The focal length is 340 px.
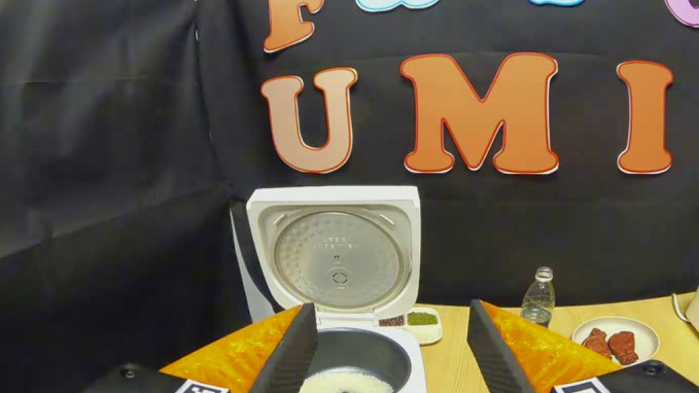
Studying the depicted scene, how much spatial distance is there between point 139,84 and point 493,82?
96.2 centimetres

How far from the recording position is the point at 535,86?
598 mm

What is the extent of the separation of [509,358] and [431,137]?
27.76 inches

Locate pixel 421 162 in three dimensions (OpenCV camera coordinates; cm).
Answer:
(17.3, -9.4, 77.3)

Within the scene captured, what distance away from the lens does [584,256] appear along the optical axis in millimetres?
634

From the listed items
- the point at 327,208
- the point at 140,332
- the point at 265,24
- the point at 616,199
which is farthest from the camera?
the point at 265,24

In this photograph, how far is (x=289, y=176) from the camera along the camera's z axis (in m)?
1.02

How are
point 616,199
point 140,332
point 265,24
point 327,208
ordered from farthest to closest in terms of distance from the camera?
1. point 265,24
2. point 140,332
3. point 616,199
4. point 327,208

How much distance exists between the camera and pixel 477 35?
634 mm

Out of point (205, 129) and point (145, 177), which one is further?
point (205, 129)

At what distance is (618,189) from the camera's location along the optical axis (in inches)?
22.37

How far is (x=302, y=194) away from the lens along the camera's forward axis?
0.44 meters

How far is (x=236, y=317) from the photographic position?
1157 mm

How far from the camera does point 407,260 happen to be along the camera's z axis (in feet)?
1.47

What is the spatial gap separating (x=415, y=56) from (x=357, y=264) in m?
0.57

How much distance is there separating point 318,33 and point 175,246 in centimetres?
82.7

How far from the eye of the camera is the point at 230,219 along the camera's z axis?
1151mm

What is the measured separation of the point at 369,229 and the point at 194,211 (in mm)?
759

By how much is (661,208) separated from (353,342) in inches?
29.67

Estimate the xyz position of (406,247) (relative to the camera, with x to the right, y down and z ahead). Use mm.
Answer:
(76, 79, 438)

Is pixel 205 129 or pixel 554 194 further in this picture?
pixel 205 129

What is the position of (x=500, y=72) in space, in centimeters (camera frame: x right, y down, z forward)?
(33.2, -31.3, 62.7)
